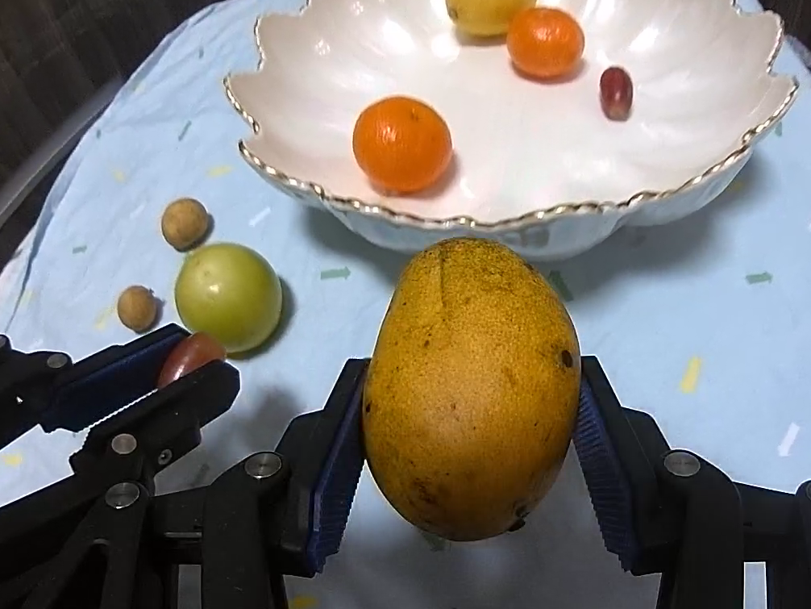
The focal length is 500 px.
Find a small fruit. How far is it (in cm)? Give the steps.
Pixel: (402, 143)
Edge pixels: (371, 105), (433, 183)
Size in pixels = sqrt((433 - 371)^2 + (183 - 105)^2) = 100 px
Physical size: about 4.6 cm
Depth = focal length * physical size / size in pixels = 500 * 4.6 / 100 = 23.0 cm
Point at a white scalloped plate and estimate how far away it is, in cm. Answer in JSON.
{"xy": [545, 176], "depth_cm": 23.3}
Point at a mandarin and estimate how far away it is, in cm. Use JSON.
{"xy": [545, 38], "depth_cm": 25.7}
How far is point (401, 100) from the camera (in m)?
0.220
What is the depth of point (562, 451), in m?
0.099
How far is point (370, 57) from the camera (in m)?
0.298
